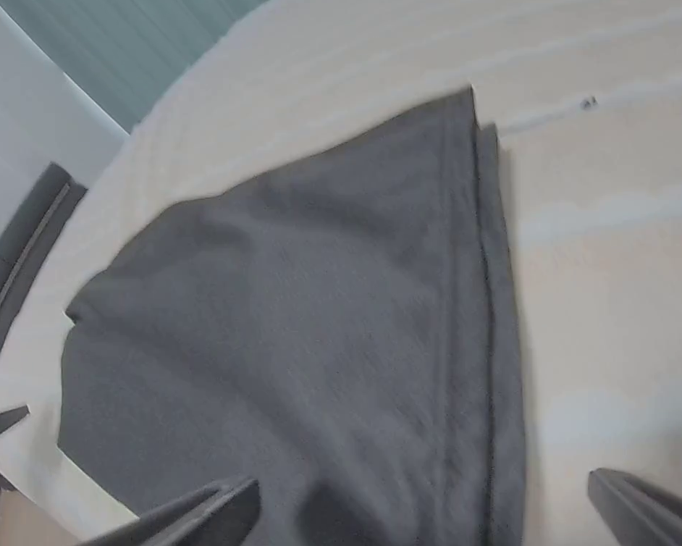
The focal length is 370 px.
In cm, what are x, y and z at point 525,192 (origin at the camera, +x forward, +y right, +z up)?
(14.6, 7.8, 3.5)

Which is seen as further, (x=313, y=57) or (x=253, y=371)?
(x=313, y=57)

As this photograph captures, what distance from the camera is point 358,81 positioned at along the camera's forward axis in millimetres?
304

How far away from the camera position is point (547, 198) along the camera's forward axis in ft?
0.454

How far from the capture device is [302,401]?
0.125 meters

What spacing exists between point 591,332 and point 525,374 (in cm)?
2.6

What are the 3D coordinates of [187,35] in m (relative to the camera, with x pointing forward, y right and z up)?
(1.635, -0.778, 1.141)

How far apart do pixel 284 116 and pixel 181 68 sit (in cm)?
189.3

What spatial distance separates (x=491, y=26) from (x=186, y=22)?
1.872 meters

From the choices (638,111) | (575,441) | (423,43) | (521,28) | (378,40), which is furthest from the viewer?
(378,40)

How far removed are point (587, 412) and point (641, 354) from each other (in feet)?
0.081

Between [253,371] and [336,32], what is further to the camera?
[336,32]

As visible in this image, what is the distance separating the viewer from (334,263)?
0.478 feet

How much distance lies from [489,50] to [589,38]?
0.070 m

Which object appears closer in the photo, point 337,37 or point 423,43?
point 423,43

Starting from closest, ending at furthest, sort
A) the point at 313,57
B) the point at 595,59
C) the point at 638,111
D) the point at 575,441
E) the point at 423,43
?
the point at 575,441 → the point at 638,111 → the point at 595,59 → the point at 423,43 → the point at 313,57

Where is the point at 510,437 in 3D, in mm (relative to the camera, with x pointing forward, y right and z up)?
(95, 48, -48)

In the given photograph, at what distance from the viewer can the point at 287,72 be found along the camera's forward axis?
0.435 m

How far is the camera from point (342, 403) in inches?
4.60

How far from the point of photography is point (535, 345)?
4.29 inches

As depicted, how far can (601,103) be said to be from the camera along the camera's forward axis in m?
0.150

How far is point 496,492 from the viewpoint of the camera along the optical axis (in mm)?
89

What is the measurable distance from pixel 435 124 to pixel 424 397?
117 mm
